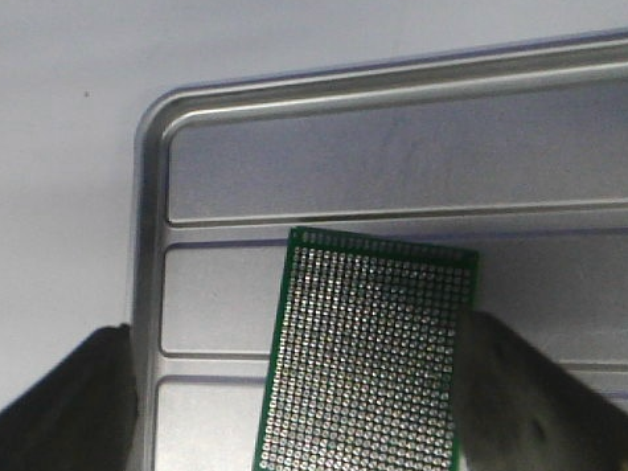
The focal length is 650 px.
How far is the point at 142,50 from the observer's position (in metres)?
0.248

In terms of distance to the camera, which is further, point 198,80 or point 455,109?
point 198,80

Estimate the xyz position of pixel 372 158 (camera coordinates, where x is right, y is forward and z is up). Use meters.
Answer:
(0.019, 0.215, 0.026)

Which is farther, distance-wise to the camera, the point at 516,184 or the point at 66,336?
the point at 66,336

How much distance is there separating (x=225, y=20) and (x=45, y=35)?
0.267ft

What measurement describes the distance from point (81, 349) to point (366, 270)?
12.0cm

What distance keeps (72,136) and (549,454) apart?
219 mm

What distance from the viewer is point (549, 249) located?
7.72 inches

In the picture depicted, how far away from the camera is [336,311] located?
0.210 meters

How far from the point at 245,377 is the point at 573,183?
0.118 meters

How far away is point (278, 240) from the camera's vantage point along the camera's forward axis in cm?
21.9

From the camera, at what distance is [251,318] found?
0.716ft

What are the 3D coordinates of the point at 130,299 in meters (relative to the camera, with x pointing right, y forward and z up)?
(-0.066, 0.234, -0.023)

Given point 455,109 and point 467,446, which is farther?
point 455,109

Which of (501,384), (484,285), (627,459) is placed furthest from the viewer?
(484,285)

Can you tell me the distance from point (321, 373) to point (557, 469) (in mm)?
131

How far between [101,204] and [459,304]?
13.5 centimetres

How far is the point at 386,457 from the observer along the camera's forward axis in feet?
0.656

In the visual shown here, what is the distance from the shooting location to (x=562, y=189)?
0.648 feet

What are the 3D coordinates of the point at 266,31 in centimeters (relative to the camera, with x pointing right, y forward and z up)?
(-1.7, 23.4, 7.5)

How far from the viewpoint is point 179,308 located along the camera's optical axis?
22.6 cm

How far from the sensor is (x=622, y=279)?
0.190 m

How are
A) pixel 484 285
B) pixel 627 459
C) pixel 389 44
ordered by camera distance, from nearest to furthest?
pixel 627 459
pixel 484 285
pixel 389 44
